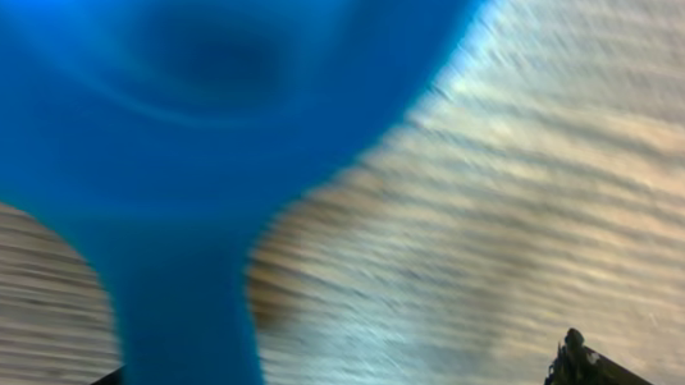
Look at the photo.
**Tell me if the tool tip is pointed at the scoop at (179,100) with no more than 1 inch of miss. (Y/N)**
N

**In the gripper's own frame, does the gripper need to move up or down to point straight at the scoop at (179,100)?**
up

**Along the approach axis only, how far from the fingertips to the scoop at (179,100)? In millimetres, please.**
23 millimetres

